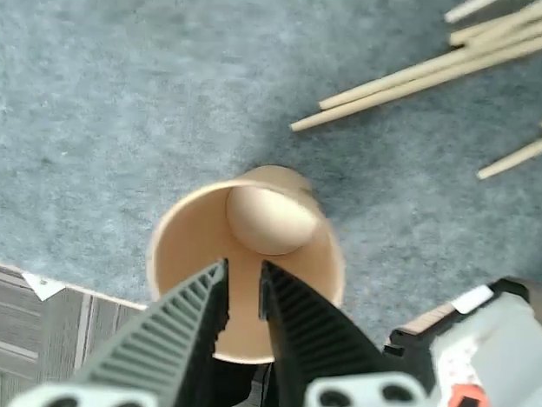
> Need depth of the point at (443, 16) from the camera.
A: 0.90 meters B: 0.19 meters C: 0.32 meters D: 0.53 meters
B
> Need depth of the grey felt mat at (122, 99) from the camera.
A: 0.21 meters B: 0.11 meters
A
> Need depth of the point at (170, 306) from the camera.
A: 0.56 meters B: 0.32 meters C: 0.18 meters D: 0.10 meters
D
